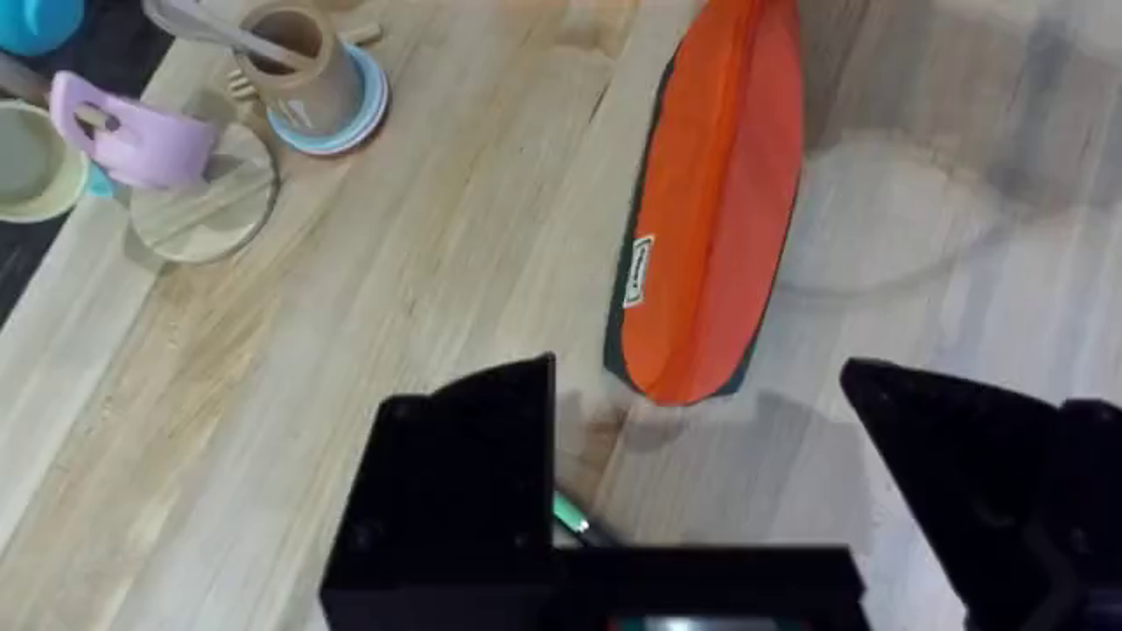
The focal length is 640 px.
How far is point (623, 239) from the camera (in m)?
0.382
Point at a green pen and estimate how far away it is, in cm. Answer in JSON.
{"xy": [570, 516], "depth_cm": 33.9}
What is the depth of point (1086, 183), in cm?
35.6
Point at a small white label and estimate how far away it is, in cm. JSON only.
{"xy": [640, 251], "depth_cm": 33.1}
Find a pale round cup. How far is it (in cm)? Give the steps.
Pixel: (44, 163)
Opposite edges: (45, 111), (45, 219)
Apparent size = 219 - 111 = 108 px
Real size: about 5.1 cm
Depth = focal length * real size / apparent size = 640 * 5.1 / 108 = 30.2 cm
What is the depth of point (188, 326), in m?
0.407
